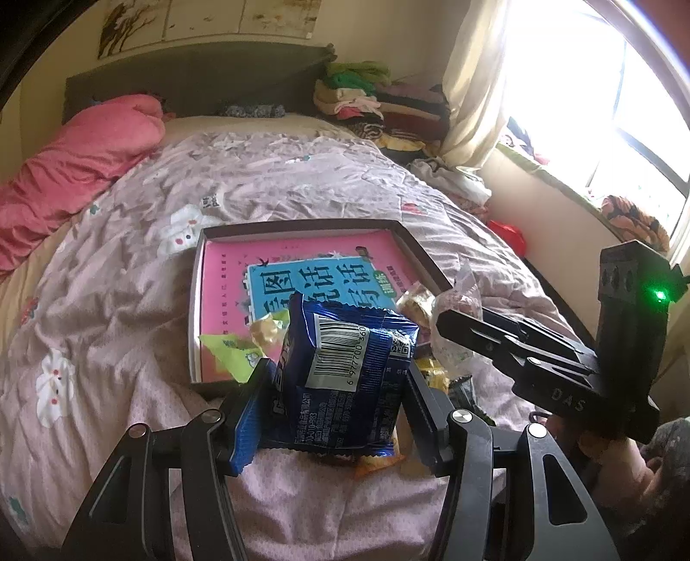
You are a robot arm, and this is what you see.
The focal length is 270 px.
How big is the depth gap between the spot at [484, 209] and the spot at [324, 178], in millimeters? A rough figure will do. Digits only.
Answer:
805
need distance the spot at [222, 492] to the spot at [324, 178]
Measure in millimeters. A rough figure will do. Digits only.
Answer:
670
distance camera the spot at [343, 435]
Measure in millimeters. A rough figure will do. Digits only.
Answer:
99
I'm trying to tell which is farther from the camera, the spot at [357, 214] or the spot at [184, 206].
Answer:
spot at [357, 214]
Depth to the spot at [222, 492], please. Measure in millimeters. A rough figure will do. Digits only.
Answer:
48
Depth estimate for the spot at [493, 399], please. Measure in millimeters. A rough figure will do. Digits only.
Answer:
245
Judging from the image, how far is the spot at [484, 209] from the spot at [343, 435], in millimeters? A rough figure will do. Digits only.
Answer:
1714
